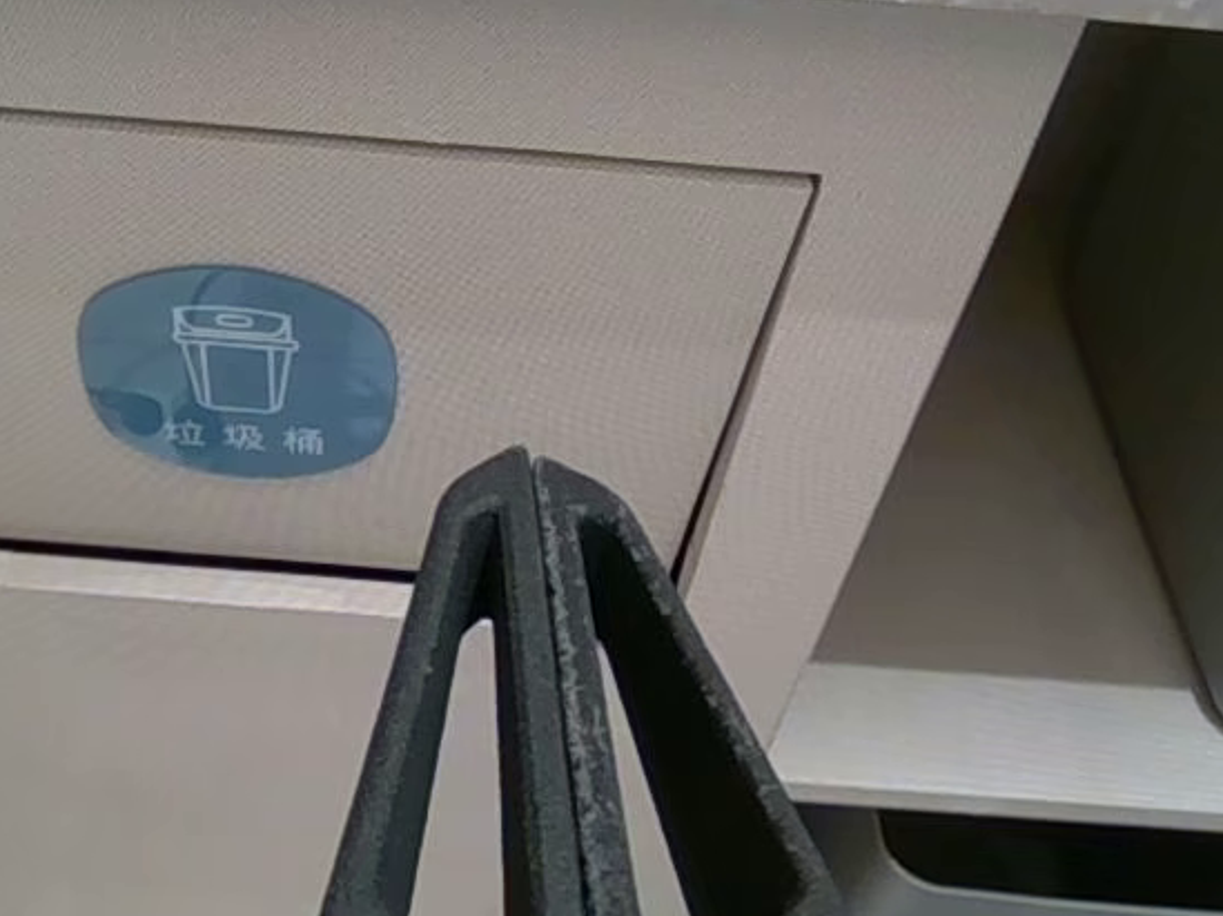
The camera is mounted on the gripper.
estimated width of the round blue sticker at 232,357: 10 cm
